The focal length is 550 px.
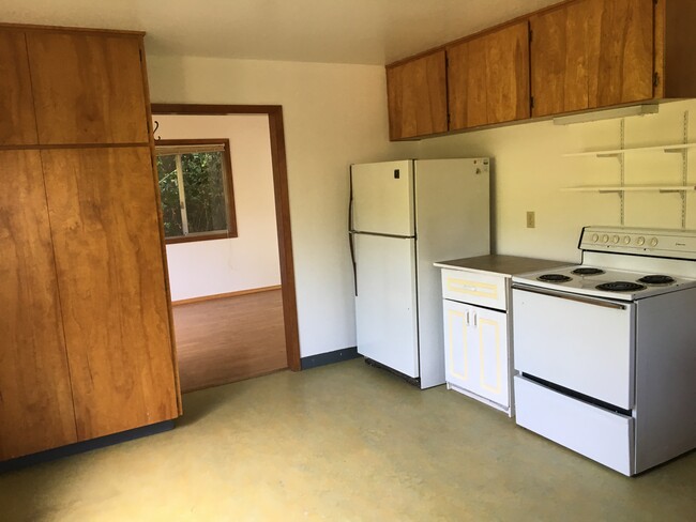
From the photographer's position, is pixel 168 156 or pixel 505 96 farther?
pixel 168 156

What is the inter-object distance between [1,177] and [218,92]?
155cm

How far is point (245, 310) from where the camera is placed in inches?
254

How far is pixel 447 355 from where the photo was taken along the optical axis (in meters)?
3.66

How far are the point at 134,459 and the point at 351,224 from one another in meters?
2.21

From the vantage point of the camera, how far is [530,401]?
117 inches

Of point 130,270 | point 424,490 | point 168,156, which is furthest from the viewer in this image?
point 168,156

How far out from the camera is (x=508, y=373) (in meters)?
3.21

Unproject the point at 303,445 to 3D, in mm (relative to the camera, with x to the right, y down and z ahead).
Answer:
(-250, 1039, 3080)

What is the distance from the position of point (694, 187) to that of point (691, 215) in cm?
16

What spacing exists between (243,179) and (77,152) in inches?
171

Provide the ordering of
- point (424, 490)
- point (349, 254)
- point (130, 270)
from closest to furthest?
point (424, 490) < point (130, 270) < point (349, 254)

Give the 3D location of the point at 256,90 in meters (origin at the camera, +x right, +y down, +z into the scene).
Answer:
(-0.66, -1.23, 3.95)

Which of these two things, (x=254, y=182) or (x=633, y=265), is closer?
(x=633, y=265)

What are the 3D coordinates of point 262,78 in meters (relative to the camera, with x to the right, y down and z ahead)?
(-0.62, -1.32, 3.96)

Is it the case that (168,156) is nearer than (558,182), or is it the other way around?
(558,182)

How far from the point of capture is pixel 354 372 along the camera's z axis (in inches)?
165

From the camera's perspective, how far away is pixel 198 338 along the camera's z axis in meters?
5.38

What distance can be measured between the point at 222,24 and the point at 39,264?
163 cm

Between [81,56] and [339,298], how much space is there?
8.04 feet

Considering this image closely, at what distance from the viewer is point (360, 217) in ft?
13.6

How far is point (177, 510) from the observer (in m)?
2.53

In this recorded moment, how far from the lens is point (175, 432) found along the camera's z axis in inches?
132
